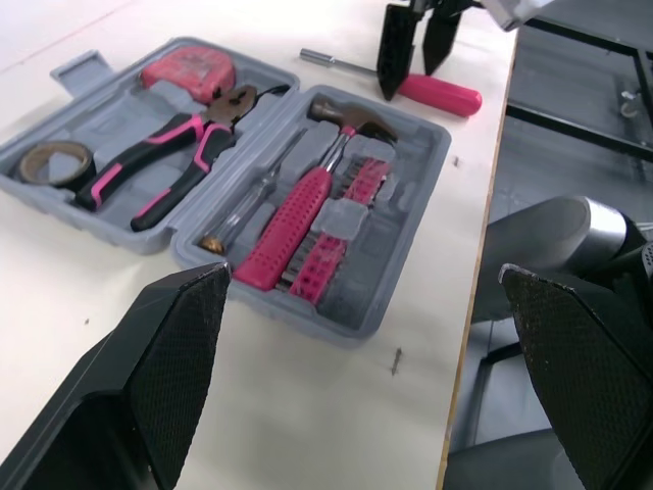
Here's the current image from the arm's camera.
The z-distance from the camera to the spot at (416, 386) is 200 millimeters.
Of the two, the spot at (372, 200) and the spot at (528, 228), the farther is the spot at (528, 228).
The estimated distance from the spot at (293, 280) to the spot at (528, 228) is 298 millimeters.
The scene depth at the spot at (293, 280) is 215 millimeters.
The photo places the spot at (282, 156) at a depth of 277 millimeters.
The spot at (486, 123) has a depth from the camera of 361 millimeters.
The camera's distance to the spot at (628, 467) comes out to 62 millimeters.
